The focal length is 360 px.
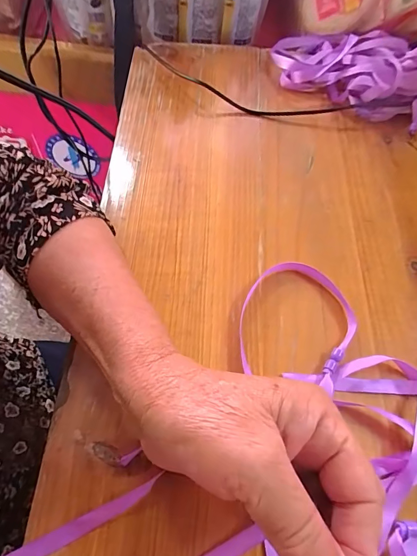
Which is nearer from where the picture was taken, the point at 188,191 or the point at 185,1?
the point at 188,191

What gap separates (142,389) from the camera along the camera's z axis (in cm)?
15.7

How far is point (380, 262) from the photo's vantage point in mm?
305

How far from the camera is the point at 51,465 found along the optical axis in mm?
217

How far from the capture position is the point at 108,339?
18.4 centimetres

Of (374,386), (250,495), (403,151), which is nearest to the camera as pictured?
(250,495)

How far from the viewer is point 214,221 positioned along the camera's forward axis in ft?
1.040

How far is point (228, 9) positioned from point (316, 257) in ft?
1.196

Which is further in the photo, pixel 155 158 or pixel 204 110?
pixel 204 110

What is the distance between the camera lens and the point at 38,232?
233mm

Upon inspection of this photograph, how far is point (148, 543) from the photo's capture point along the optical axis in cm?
19.5

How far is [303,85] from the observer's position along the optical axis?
1.363ft

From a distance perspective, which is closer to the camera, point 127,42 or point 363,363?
point 363,363

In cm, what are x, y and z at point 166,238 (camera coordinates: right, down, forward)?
(-3.6, -3.2, 30.7)

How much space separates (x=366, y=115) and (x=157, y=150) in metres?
0.222

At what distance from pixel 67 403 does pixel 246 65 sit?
0.408 m

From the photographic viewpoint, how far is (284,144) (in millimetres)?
381

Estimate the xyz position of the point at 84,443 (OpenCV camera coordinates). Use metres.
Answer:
(-0.081, 0.108, 0.222)

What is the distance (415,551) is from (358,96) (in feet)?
1.316

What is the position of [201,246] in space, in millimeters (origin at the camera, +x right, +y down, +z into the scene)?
(-6, -25, 302)

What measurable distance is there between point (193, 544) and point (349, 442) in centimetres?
12.0

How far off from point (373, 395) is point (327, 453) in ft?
0.400

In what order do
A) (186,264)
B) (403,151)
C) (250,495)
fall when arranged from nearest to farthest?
(250,495), (186,264), (403,151)
